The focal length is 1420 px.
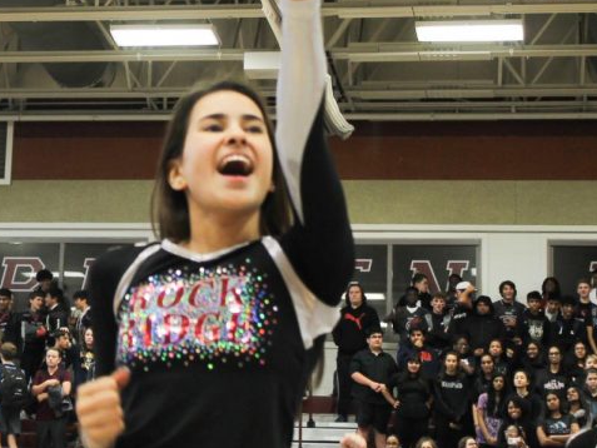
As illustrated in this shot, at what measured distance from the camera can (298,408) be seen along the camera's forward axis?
3174 mm

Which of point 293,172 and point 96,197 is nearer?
point 293,172

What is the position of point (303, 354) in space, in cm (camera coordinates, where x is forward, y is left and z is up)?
(305, -1, -28)

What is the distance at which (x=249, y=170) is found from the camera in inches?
120

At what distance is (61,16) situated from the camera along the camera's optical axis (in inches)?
809

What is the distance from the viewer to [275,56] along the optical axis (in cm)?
1995

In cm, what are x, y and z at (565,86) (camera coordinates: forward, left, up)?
(2307, -429, 221)

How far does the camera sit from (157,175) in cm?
332

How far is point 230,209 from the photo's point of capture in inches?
119

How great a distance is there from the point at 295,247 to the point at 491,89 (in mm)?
21333

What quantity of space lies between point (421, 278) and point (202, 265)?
775 inches

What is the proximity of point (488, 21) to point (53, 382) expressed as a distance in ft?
25.6

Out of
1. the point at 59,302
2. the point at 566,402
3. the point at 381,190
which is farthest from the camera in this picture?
the point at 381,190

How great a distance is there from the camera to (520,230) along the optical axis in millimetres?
25007

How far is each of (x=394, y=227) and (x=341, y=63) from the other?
3057mm

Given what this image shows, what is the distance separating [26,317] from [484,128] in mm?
9099

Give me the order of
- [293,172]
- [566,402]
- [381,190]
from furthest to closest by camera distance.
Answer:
[381,190] → [566,402] → [293,172]

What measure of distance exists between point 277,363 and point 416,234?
22.4m

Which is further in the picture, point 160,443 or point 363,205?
point 363,205

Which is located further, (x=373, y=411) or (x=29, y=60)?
(x=29, y=60)

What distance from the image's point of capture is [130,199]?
26.1 metres

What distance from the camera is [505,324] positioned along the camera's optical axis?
20.5 metres

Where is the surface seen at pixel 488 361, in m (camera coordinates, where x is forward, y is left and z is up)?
(18.91, -2.49, -1.80)
